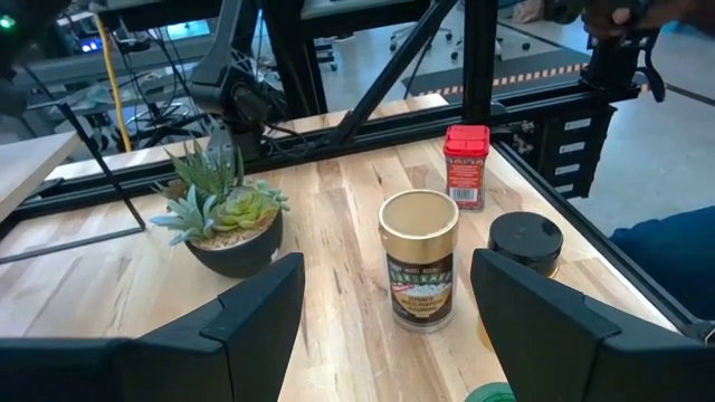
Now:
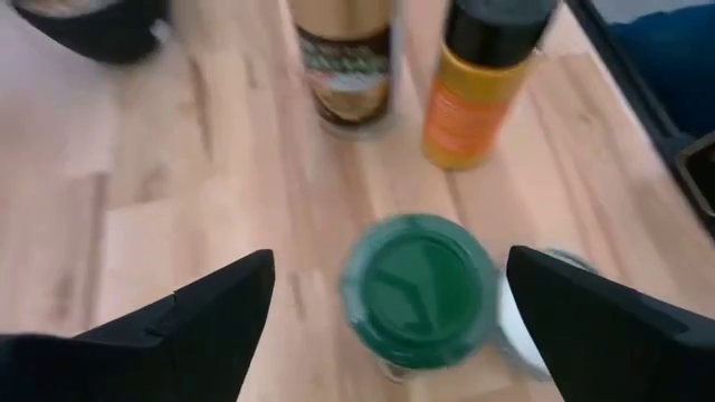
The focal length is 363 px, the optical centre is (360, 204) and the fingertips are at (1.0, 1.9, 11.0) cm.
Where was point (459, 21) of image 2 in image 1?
[499, 253]
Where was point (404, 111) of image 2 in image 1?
[461, 308]
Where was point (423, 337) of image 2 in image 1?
out of view
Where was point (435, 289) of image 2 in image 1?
out of view
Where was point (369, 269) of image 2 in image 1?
out of view
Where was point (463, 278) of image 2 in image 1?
out of view
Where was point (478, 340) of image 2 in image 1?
out of view
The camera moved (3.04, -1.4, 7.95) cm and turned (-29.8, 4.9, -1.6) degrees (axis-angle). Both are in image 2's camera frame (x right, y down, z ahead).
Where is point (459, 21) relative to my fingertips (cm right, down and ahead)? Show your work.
Same point in image 1: (499, 253)
Lens distortion: small
Without the rotation = (499, 253) rotated by (29.8, -4.9, 1.6) degrees = (473, 62)
Shift in y = 62 - 21 = 41 px
Pixels from centre = 62 - 204 = -142 px
Depth = (focal length * move down - pixels from centre * move ahead) / shift = (363 * (-1.4) - (-142) * 7.95) / 41 = (-508.2 - (-1128.9)) / 41 = 620.7 / 41 = 15.1 cm
Right of the camera = (x - centre x) * depth / focal length = (459 - 360) * 15.1 / 363 = 4.1 cm
Down from the camera = (y - centre y) * depth / focal length = (21 - 204) * 15.1 / 363 = -7.6 cm
From the fingertips = (right, down, depth) - fingertips = (4.1, -7.6, 15.1) - (1.0, 1.9, 11.0) = (3.1, -9.5, 4.1) cm
Between the fingers? no
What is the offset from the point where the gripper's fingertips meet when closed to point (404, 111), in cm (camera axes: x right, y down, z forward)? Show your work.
Same point in image 1: (461, 308)
Lens distortion: small
Without the rotation = (461, 308) rotated by (29.8, -4.9, 1.6) degrees = (426, 117)
Shift in x = 426 - 404 = 22 px
Pixels from centre = 426 - 360 = 66 px
Depth = (focal length * move right - pixels from centre * move ahead) / shift = (363 * 3.04 - 66 * 7.95) / 22 = (1103.52 - 524.7) / 22 = 578.82 / 22 = 26.3 cm
Right of the camera = (x - centre x) * depth / focal length = (404 - 360) * 26.3 / 363 = 3.2 cm
Down from the camera = (y - centre y) * depth / focal length = (111 - 204) * 26.3 / 363 = -6.7 cm
From the fingertips = (right, down, depth) - fingertips = (3.2, -6.7, 26.3) - (1.0, 1.9, 11.0) = (2.2, -8.6, 15.3) cm
Between the fingers? no
